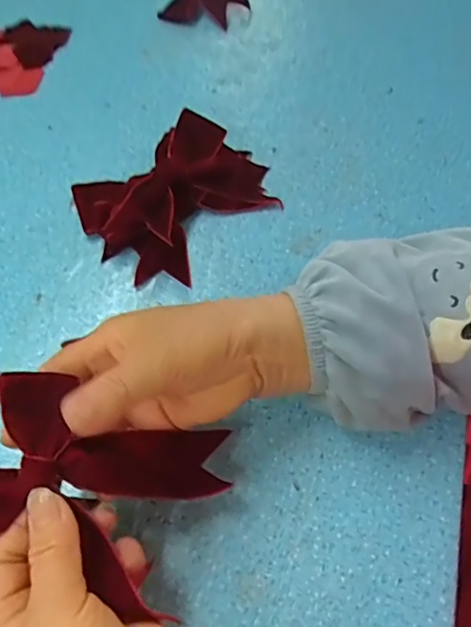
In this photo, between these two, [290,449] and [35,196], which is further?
[35,196]

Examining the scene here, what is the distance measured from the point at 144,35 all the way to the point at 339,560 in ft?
1.645

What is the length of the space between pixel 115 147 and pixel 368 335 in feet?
0.987

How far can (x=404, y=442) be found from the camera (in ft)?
1.085

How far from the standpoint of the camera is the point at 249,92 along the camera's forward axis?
1.664 ft

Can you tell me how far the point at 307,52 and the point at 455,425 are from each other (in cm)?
37.6

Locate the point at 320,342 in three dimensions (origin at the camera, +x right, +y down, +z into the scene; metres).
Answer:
(0.045, 0.016, 0.290)

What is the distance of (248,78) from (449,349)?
0.337 metres

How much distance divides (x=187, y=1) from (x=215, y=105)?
0.477 feet

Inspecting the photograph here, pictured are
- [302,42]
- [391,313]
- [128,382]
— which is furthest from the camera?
[302,42]

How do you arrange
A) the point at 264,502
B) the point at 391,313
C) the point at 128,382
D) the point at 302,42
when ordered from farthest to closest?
1. the point at 302,42
2. the point at 264,502
3. the point at 391,313
4. the point at 128,382

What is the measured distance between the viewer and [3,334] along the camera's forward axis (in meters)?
0.383

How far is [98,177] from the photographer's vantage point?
0.457 meters

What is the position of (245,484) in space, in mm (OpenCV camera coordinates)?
(6, 102, 321)

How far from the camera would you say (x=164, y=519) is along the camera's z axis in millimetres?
314

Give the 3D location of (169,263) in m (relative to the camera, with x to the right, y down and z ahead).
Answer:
(-0.048, -0.037, 0.405)

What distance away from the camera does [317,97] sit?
49.8 cm

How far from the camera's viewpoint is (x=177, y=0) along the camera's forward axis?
572 mm

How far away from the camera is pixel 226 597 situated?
0.291m

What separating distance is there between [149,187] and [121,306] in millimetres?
89

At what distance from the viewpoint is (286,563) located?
11.75 inches

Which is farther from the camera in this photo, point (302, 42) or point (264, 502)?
point (302, 42)
